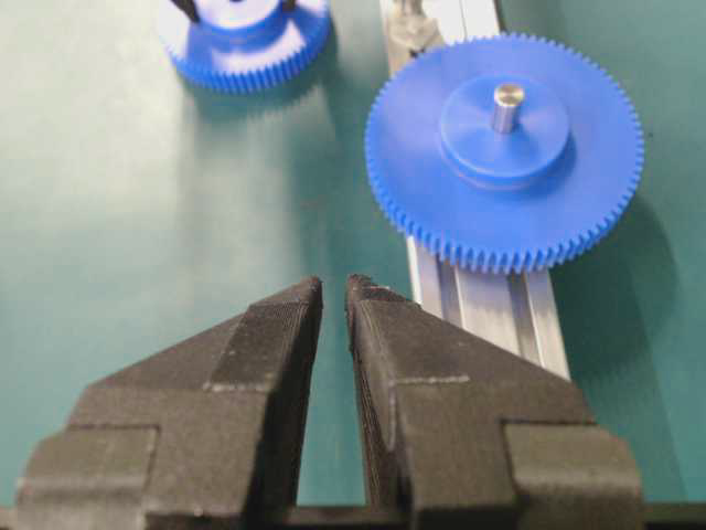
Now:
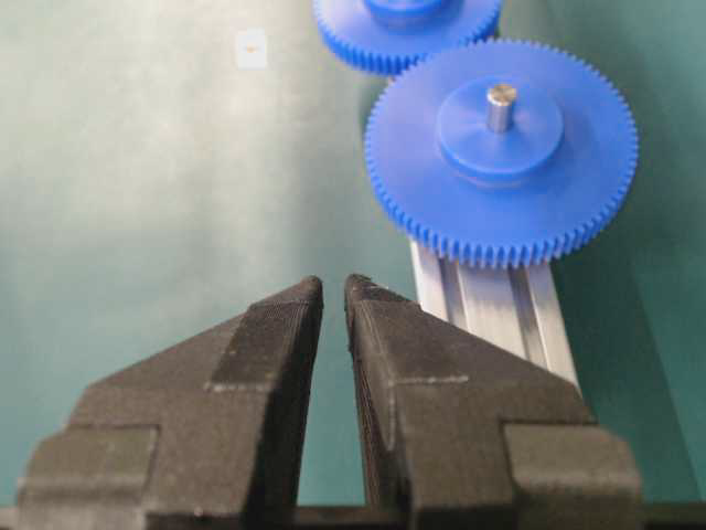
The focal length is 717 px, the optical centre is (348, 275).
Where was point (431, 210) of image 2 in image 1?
[432, 212]
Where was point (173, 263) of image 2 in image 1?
[164, 254]
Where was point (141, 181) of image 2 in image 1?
[132, 167]
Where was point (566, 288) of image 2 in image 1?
[564, 293]
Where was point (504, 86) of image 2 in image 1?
[511, 87]
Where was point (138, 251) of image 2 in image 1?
[128, 240]
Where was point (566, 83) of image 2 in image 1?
[573, 84]
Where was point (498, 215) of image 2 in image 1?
[500, 220]
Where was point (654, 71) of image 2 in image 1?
[660, 71]
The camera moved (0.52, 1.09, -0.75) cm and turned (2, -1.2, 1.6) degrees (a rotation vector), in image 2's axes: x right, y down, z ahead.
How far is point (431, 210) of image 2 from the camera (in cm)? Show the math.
Same point in image 1: (432, 212)
Lens distortion: small
Without the rotation = (432, 212) rotated by (-2, 1.2, -1.6) degrees = (446, 234)
Shift in y = 234 - 210 = 24 px
Pixels from centre = 234 - 275 = -41 px
Depth = (focal length * move down - pixels from centre * move ahead) / shift = (717 * 1.09 - (-41) * (-0.75)) / 24 = (781.53 - 30.75) / 24 = 750.78 / 24 = 31.3 cm
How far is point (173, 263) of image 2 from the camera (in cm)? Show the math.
Same point in image 1: (164, 254)
Lens distortion: small
Without the rotation = (164, 254) rotated by (-2, 1.2, -1.6) degrees = (180, 284)
Shift in y = 284 - 263 = 21 px
Pixels from centre = 284 - 275 = 9 px
Depth = (focal length * move down - pixels from centre * move ahead) / shift = (717 * 1.09 - 9 * (-0.75)) / 21 = (781.53 - (-6.75)) / 21 = 788.28 / 21 = 37.5 cm
